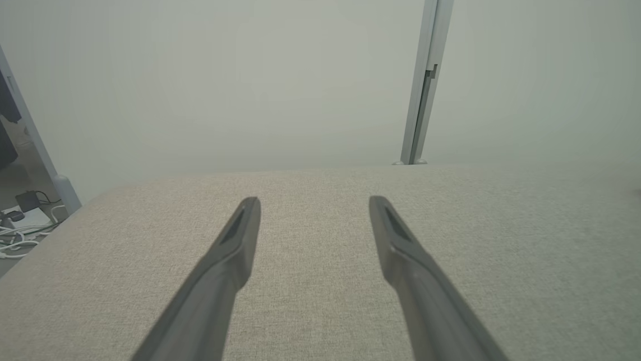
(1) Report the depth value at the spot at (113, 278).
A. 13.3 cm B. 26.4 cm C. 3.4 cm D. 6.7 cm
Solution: B
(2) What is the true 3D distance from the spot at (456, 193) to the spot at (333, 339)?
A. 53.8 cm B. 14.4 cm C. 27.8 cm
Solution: C
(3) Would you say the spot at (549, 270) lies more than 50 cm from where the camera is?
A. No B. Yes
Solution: A
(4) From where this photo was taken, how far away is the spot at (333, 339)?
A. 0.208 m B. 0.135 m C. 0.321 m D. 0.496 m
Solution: A
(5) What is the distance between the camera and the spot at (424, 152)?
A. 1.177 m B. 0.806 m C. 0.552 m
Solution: B
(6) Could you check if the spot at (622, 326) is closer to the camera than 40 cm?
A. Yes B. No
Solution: A
